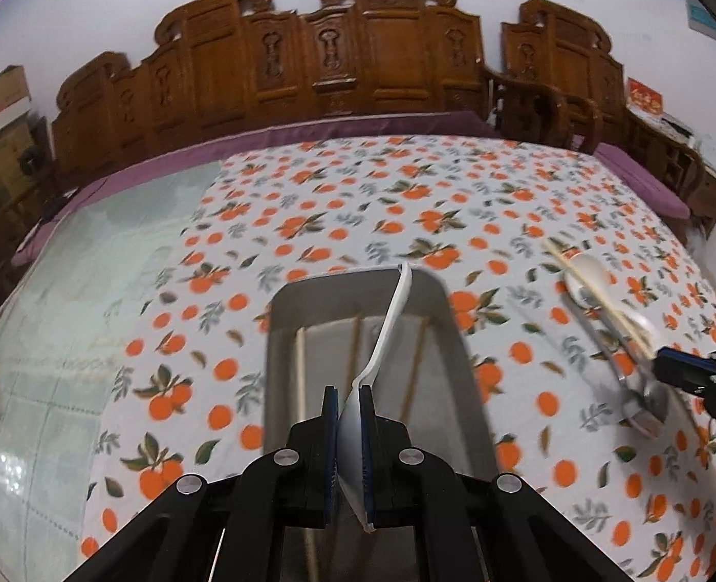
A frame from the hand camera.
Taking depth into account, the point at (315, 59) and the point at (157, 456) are 1277 mm apart.
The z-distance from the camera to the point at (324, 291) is 237 mm.
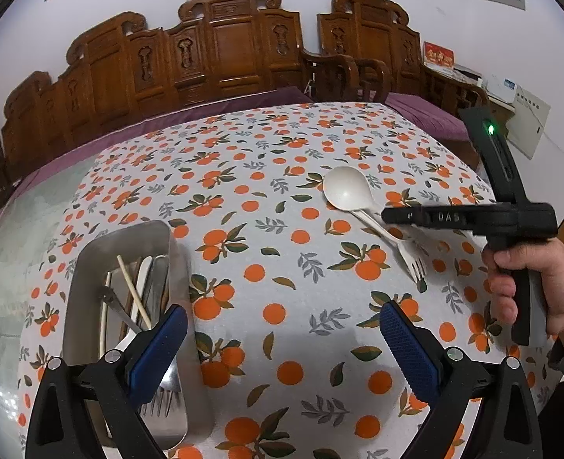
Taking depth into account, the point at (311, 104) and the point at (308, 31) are 835 mm apart.
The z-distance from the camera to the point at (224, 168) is 378 mm.
